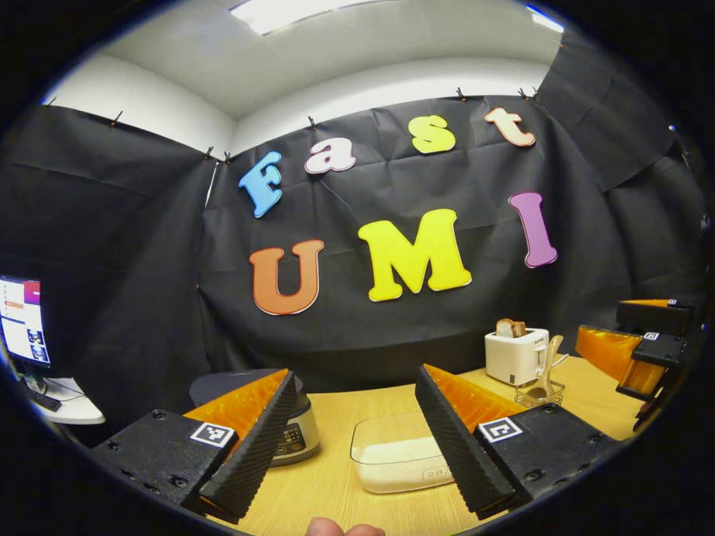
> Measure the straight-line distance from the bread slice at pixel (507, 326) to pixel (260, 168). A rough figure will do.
1218 mm
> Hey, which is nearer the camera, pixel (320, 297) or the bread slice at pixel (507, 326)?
The bread slice at pixel (507, 326)
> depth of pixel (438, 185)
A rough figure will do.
747 mm
